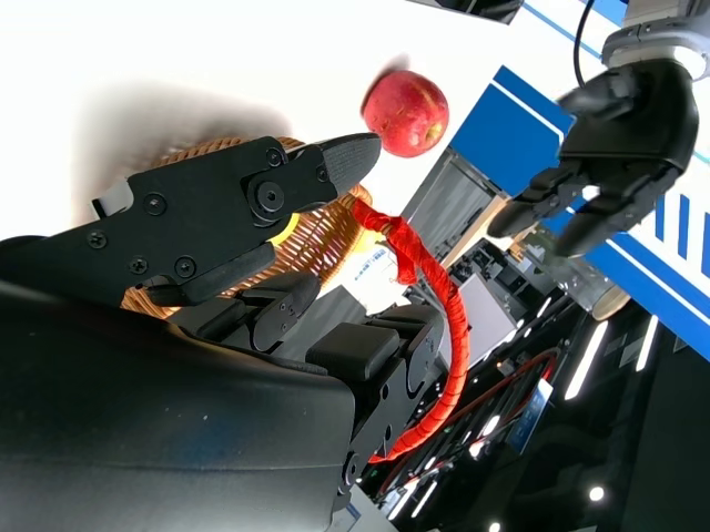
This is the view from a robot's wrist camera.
The depth of point (604, 511) exceeds that of the apple at (407, 111) by ninety-two inches.
Between point (501, 501) and the basket at (317, 244), the nearer to the camera turns out to be the basket at (317, 244).
The actual distance between the apple at (407, 111) and point (475, 61) is close to ten inches.
